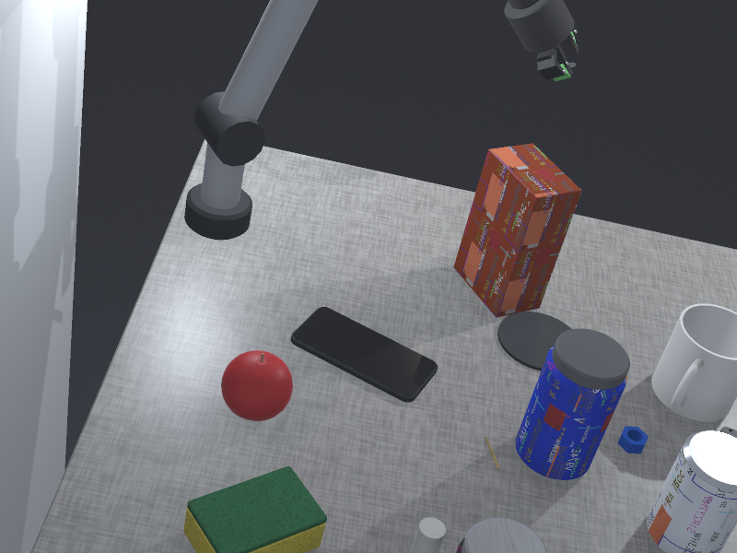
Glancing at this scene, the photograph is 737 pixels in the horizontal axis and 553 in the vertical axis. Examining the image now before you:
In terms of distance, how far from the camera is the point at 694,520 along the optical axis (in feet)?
3.519

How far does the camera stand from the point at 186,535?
102.0cm

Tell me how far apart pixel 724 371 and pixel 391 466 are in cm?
37.1

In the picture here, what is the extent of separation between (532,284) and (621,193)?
207.2 centimetres

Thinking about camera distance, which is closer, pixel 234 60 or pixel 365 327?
pixel 365 327

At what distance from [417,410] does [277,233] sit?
0.310m

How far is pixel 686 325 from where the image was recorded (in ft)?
4.254

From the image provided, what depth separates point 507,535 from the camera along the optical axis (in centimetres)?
96.7

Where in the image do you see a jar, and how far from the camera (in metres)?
(572, 404), 1.095 metres

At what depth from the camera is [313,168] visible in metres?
1.518

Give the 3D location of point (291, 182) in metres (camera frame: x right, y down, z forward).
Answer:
(-0.097, -0.119, 1.484)

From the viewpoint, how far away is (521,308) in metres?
1.357

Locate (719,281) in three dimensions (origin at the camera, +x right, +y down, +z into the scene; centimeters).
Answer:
(44.4, 0.6, 149.1)

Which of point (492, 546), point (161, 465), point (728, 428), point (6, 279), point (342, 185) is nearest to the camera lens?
point (492, 546)

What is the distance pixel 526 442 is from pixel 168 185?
6.364 feet

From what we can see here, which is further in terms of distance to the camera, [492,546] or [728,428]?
[728,428]

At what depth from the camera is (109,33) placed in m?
3.486

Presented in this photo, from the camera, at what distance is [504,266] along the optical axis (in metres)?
1.315

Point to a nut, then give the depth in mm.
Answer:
(633, 440), 1228 mm
